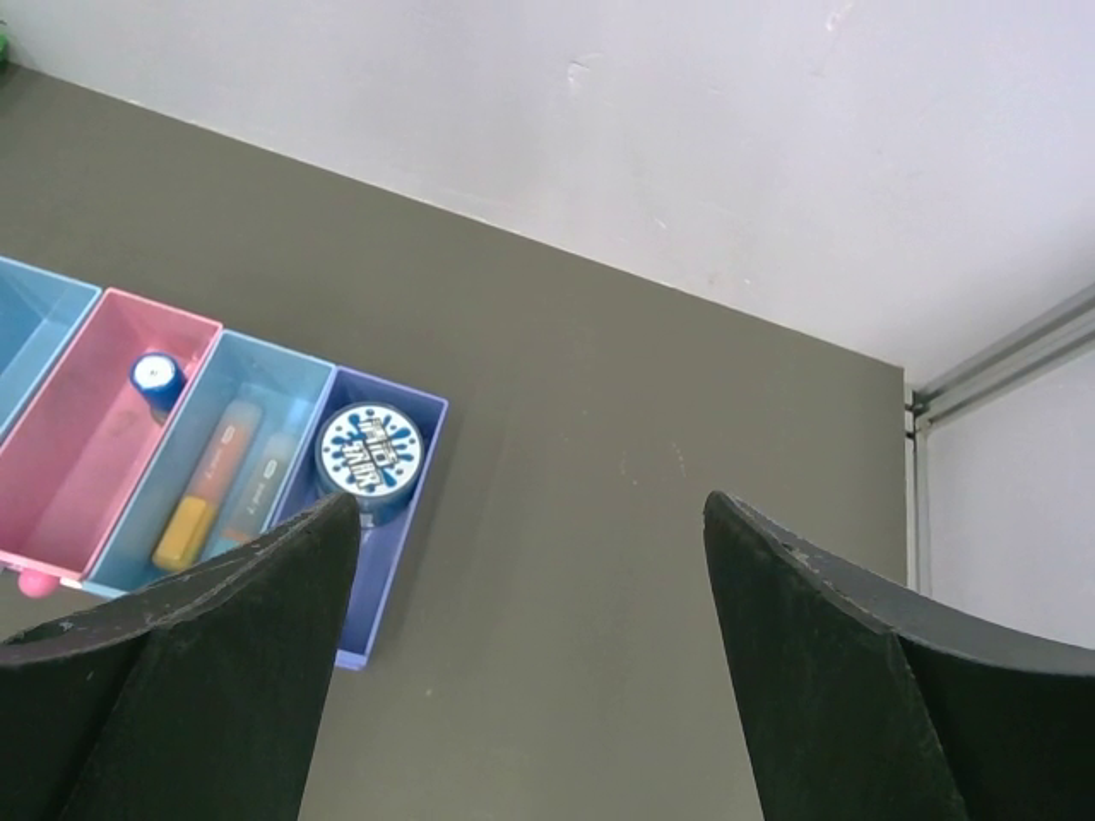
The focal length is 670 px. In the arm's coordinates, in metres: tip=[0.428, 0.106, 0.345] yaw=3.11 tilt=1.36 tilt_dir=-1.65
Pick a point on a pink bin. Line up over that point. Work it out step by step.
Pink bin: pixel (77, 452)
Where the gripper would land: (422, 674)
Offset right in the image ≈ -0.234 m
Offset up in the image ≈ 0.126 m
Image right, in the arm's axes = (cos(yaw), sin(yaw)) = (cos(3.11), sin(3.11)) = (-1.000, 0.032)
Image up, in the arm's axes = (-sin(yaw), cos(yaw)) = (-0.032, -1.000)
Move = offset right × image right + offset up × image up = -0.234 × (-1.000, 0.032) + 0.126 × (-0.032, -1.000) = (0.230, -0.133) m
New position = tip + move = (0.428, 0.106) + (0.230, -0.133) = (0.658, -0.027) m
Distance to move = √(0.230² + (-0.133)²) = 0.266 m
Lined up already (within 0.02 m)? 0.266 ≥ 0.02, so no
